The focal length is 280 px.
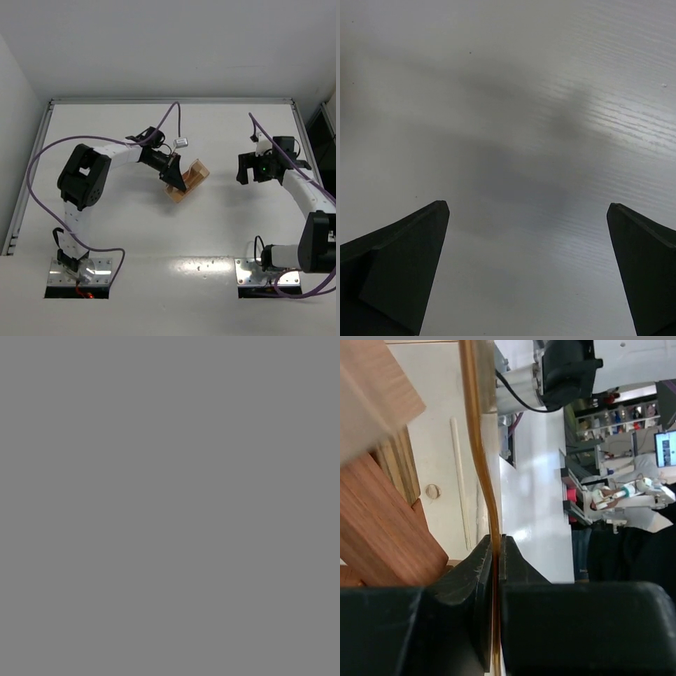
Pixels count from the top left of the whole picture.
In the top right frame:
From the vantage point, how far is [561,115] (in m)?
0.22

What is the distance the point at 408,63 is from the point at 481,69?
2.52 inches

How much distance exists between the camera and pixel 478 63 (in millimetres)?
224

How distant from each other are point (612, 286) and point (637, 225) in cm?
15.7

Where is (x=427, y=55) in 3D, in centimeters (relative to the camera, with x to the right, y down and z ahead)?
(-6.6, -9.3, 23.2)

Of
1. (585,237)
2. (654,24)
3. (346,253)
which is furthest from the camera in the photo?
(585,237)

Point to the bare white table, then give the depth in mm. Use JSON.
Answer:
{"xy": [526, 105], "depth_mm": 222}

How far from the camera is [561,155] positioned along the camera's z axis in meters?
0.22

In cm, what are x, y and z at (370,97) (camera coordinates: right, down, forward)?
(-12.1, -6.2, 25.1)

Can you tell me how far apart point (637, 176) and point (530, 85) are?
0.11 metres

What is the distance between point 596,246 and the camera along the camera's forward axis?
0.23m

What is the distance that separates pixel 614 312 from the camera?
9.45 inches

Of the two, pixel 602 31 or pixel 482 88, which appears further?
pixel 482 88

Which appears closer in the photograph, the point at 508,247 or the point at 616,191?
the point at 616,191

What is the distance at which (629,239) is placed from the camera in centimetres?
11.5

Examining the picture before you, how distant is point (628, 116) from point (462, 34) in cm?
14.6

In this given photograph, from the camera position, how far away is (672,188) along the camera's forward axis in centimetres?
20.8

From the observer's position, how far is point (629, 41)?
0.20 meters
